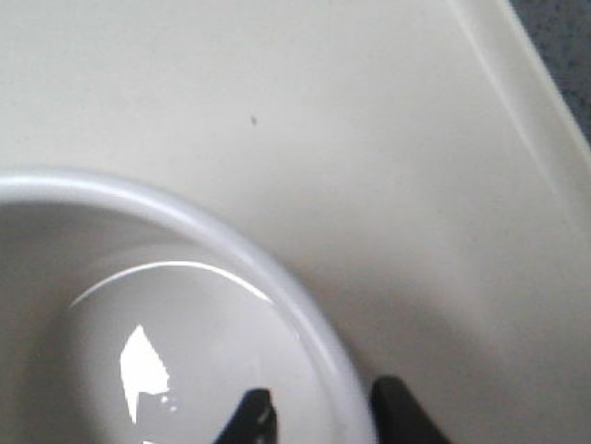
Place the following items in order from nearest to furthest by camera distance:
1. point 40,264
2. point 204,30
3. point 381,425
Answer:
point 381,425 → point 40,264 → point 204,30

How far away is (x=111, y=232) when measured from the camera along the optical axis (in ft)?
0.477

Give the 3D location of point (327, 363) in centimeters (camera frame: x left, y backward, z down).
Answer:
(-0.5, -9.6, 2.0)

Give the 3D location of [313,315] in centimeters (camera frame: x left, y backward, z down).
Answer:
(-0.3, -9.9, 1.4)

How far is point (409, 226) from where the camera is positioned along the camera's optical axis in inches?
7.05

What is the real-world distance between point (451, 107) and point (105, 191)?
4.19 inches

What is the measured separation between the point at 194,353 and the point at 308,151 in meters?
0.059

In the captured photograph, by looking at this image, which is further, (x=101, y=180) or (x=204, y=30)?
(x=204, y=30)

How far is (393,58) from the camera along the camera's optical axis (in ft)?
0.599

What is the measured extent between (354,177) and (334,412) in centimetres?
9.4

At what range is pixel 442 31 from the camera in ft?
0.598

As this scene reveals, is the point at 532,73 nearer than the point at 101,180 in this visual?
No

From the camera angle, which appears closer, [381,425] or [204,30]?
[381,425]

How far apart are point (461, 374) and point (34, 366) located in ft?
0.344

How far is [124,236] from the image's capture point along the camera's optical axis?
15.2cm

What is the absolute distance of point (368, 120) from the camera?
18.2cm

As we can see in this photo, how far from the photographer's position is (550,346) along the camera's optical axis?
0.175 metres

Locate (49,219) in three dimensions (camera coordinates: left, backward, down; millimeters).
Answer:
(42, -122, 0)

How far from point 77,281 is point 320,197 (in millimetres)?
63

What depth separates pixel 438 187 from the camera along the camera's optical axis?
17.9cm

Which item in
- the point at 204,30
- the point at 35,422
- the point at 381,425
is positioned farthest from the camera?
the point at 204,30

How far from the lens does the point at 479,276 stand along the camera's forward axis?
6.97 inches

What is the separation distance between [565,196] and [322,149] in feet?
0.208
